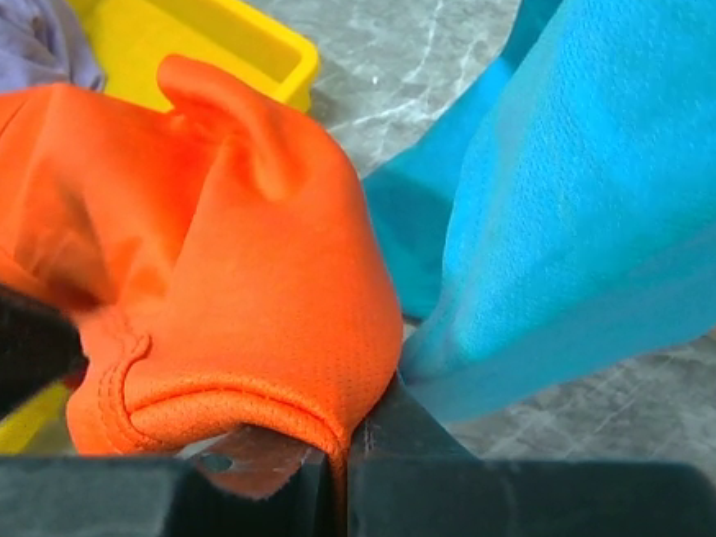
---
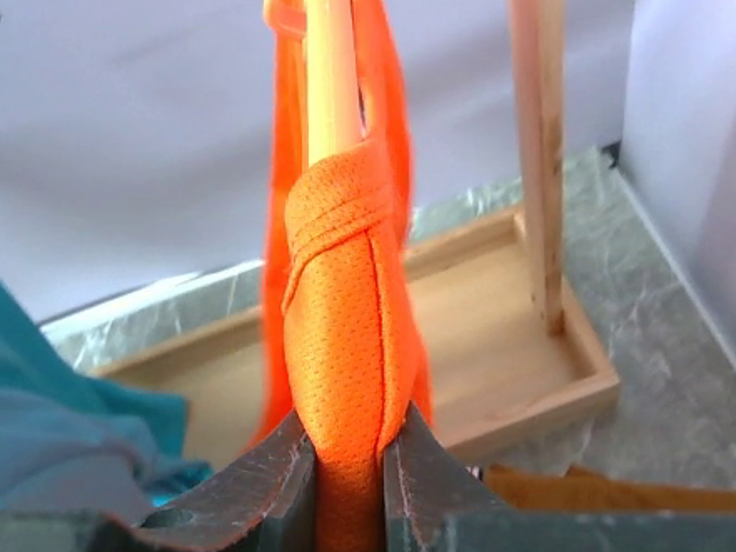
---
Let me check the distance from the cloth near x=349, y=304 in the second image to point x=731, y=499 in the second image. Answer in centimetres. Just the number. 44.5
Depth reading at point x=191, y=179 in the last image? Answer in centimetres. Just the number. 75.2
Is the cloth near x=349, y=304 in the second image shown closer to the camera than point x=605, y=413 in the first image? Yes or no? yes
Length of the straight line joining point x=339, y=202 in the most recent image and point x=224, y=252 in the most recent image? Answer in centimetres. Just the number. 76.5
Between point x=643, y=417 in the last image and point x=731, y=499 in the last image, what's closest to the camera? point x=731, y=499 in the last image
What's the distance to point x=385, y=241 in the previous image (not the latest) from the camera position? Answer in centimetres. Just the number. 45.6
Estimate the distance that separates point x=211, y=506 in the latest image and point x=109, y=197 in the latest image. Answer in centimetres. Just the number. 73.7
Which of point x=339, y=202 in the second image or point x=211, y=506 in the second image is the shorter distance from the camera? point x=211, y=506 in the second image
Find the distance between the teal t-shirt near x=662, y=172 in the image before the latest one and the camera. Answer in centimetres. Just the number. 10.3
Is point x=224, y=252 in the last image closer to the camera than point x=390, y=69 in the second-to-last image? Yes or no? no
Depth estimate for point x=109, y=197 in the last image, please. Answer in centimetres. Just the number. 75.2
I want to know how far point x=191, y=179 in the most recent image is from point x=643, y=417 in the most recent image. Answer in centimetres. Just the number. 54.2
